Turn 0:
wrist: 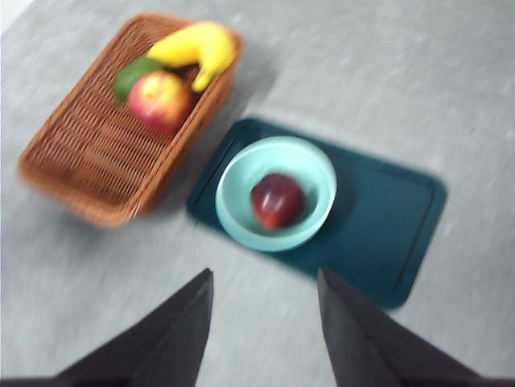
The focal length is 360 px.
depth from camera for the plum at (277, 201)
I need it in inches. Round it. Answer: about 14 inches
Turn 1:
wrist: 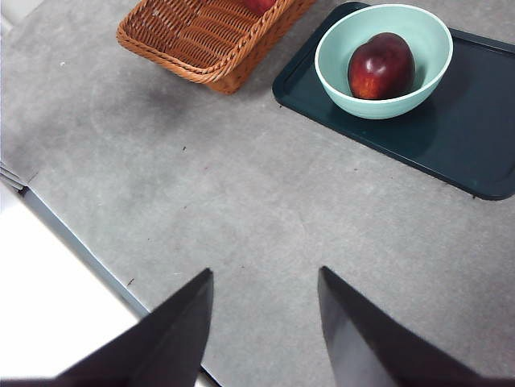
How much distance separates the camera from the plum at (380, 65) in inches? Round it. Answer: about 13 inches
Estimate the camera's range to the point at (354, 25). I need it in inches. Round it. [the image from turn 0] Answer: about 20 inches
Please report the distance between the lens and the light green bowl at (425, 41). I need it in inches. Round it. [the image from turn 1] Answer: about 14 inches
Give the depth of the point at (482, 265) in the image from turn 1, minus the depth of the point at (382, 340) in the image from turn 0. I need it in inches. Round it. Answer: 8 inches
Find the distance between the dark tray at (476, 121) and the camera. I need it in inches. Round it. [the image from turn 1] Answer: about 13 inches
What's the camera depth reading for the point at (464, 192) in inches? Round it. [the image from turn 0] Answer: about 15 inches
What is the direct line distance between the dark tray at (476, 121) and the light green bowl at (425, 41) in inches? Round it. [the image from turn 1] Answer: about 4 inches
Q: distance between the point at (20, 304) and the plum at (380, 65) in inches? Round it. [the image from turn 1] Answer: about 17 inches
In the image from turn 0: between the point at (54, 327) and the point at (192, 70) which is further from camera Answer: the point at (192, 70)
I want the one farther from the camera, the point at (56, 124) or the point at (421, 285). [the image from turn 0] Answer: the point at (56, 124)
